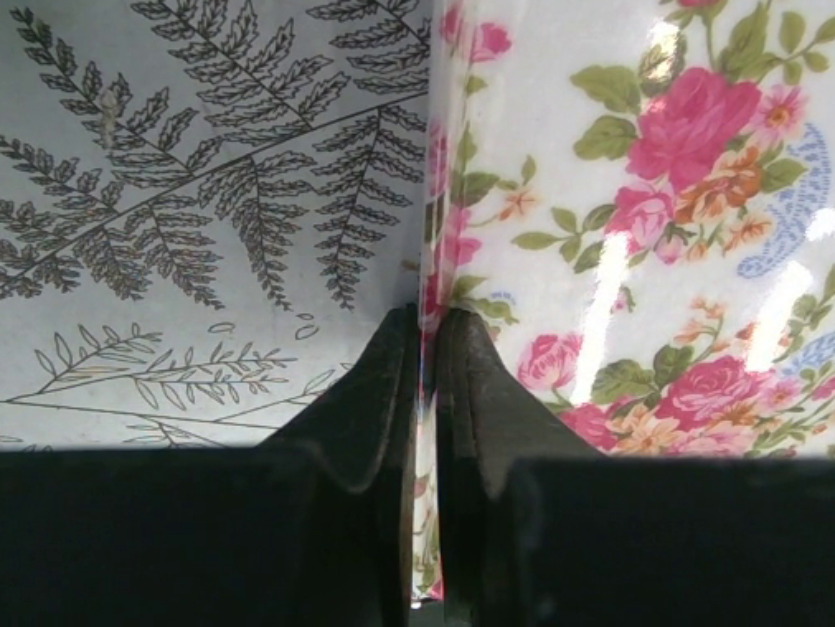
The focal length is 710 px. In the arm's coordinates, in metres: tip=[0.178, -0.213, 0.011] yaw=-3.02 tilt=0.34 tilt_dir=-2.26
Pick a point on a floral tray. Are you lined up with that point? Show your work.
Floral tray: at (436, 231)
Going straight down, the gripper lands at: (435, 321)
Gap right in the image: about 0.000 m
Gap up in the image: about 0.025 m
Image right, in the arm's axes = (cos(yaw), sin(yaw)) = (cos(-3.02), sin(-3.02)) = (-0.993, -0.121)
Image up, in the arm's axes = (-sin(yaw), cos(yaw)) = (0.121, -0.993)
Move = gap right * image right + gap up * image up = 0.000 * (-0.993, -0.121) + 0.025 * (0.121, -0.993) = (0.003, -0.025) m
Goal = tip + move = (0.178, -0.213) + (0.003, -0.025) = (0.181, -0.238) m
Distance to move = sqrt(0.003^2 + (-0.025)^2) = 0.025 m
Lined up (within 0.02 m)? 0.025 >= 0.02, so no
